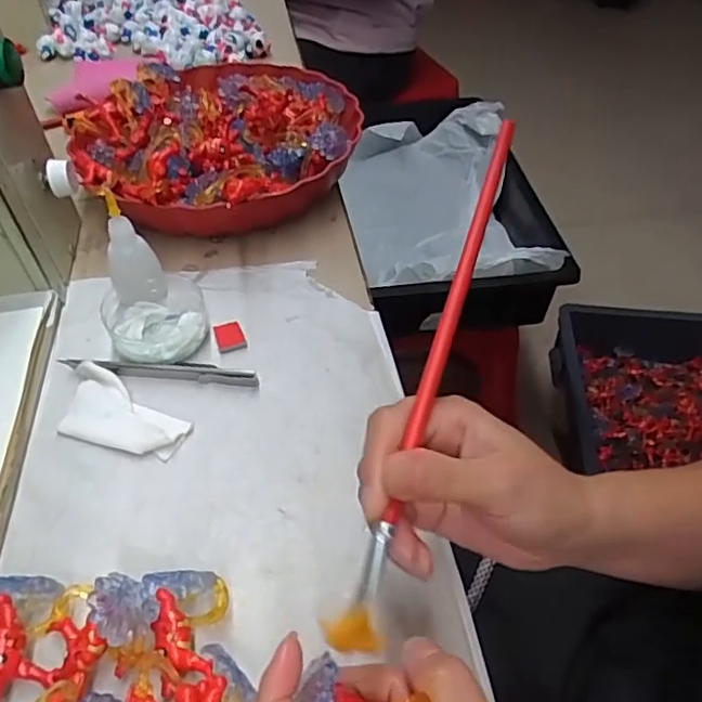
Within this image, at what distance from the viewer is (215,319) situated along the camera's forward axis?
42.0 centimetres

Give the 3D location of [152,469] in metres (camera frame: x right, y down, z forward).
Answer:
(-0.113, 0.068, 0.344)

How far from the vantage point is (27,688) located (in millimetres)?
267

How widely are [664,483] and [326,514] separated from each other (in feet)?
0.557

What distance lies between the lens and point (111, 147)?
1.598ft

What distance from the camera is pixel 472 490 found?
0.231 meters

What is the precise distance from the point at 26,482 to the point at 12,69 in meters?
0.252

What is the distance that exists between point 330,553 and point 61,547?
141 millimetres

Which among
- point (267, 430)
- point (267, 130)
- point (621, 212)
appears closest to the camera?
point (267, 430)

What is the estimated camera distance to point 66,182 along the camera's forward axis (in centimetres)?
42.7

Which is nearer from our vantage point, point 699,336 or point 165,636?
point 165,636

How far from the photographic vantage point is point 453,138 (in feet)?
3.012

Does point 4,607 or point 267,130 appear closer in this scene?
point 4,607

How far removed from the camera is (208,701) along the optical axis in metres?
0.244

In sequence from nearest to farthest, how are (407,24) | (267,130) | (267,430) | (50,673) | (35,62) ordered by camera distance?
(50,673)
(267,430)
(267,130)
(35,62)
(407,24)

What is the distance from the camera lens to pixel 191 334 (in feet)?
1.317

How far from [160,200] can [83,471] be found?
19.8 cm

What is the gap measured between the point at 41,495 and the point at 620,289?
5.865 ft

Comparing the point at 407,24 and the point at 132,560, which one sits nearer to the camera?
the point at 132,560

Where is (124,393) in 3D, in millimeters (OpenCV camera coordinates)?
(-141, 27, 375)

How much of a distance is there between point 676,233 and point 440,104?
3.837 feet

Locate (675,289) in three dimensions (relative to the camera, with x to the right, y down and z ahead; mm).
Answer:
(996, -188, 1854)

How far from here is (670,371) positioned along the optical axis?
109.6 cm
